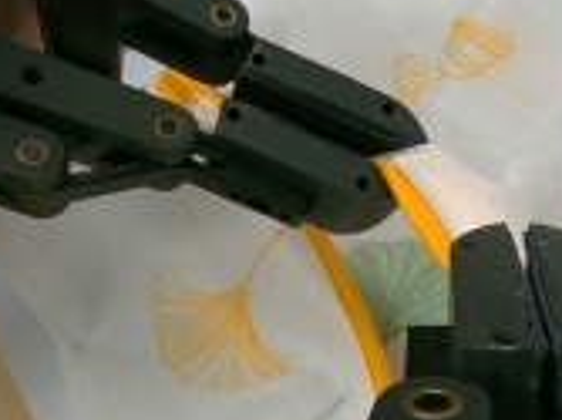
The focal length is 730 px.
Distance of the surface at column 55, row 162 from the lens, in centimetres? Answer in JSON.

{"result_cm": 13.7}

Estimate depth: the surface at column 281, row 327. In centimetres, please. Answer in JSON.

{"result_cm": 21.6}

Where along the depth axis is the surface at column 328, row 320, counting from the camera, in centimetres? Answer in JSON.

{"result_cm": 21.0}

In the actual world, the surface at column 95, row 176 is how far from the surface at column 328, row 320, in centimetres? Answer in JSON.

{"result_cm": 9.0}

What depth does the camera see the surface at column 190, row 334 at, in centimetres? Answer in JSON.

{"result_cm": 22.6}

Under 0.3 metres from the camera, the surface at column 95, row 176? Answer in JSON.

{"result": true}

